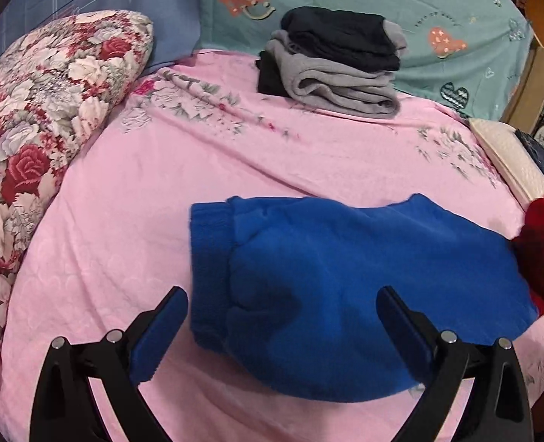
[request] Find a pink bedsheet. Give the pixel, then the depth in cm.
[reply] (167,170), 24.7 cm
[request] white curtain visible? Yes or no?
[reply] No.
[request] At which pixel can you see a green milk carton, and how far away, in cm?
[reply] No green milk carton in view, so I can't say.
